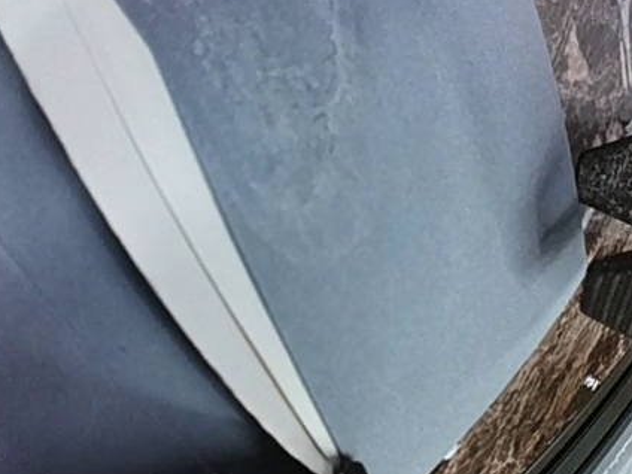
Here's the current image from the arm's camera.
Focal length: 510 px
Q1. Work out how far the point at [280, 145] is from the camera's viewpoint. I need it in centimetres.
A1. 7.3 centimetres.

Q2. Estimate the distance between the camera and the point at [625, 321]. I need it in centimetres.
A2. 9.6 centimetres.

Q3. Do you think the point at [427, 346] or the point at [322, 257] is closer to the camera?
A3. The point at [322, 257].

Q4. what is distance of the point at [610, 243] to the camera
I need it in centimetres.
A4. 14.9 centimetres.

Q5. Depth of the point at [275, 58] from the viewer, in centimetres?
A5. 7.0 centimetres.

